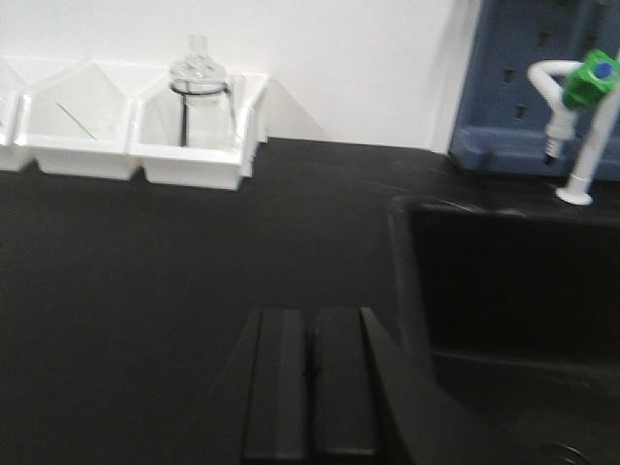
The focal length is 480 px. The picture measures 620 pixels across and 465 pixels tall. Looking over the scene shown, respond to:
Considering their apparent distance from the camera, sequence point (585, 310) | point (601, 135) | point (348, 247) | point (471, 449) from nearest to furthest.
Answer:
point (471, 449)
point (348, 247)
point (601, 135)
point (585, 310)

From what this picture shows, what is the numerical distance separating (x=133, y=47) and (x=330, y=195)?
1.384 ft

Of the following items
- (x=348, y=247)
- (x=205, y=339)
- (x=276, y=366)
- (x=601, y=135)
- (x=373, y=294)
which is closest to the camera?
(x=276, y=366)

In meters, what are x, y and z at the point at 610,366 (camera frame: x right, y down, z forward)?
(0.480, 0.236, 0.768)

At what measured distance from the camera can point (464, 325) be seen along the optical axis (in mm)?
764

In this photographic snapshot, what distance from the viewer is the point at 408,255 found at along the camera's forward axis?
1.861ft

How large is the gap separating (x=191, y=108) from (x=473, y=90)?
43.4cm

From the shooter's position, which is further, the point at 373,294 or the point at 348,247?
the point at 348,247

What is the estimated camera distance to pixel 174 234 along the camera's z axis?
1.916ft

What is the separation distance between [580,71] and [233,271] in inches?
15.48

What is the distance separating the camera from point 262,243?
1.894 feet

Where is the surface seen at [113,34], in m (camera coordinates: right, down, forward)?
(-0.319, -0.301, 0.789)

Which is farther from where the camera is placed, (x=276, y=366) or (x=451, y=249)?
(x=451, y=249)

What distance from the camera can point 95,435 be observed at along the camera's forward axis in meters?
0.361

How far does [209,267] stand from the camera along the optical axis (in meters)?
0.534

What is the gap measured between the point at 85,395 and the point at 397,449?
0.386 m

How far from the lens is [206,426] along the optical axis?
0.077 m

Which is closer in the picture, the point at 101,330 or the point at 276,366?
the point at 276,366

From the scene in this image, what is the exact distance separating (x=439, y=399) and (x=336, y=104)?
76.7 cm

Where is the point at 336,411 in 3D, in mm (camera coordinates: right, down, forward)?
(5, 35, 87)

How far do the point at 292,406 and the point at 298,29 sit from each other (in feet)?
2.466

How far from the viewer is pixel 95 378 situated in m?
0.404

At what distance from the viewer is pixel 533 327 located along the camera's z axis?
751 millimetres
